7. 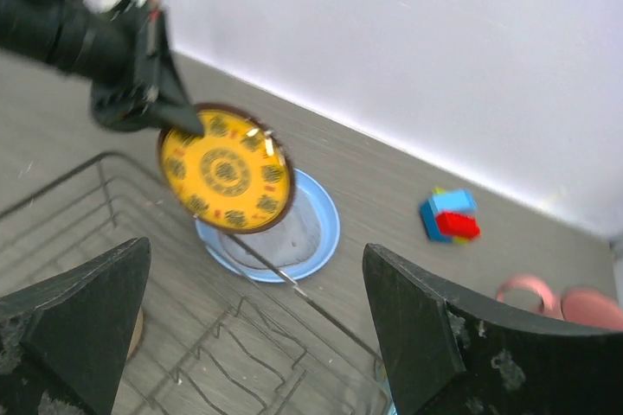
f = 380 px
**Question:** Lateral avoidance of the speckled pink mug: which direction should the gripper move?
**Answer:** Left

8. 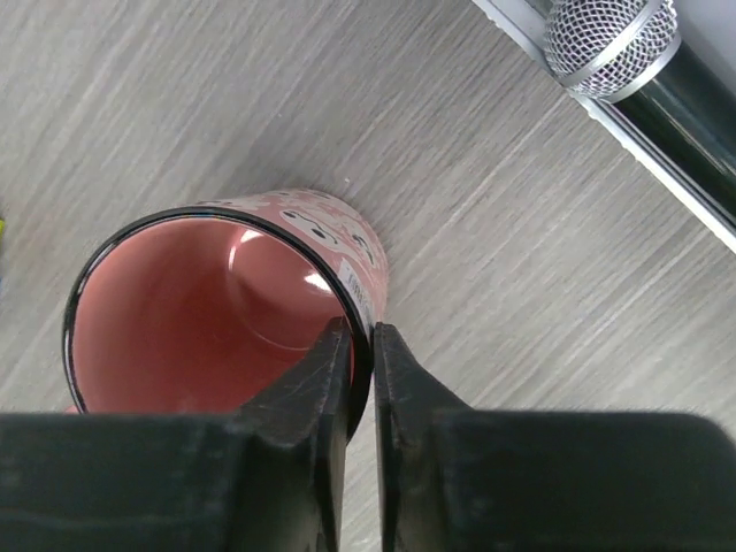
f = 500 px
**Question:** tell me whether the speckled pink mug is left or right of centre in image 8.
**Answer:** Left

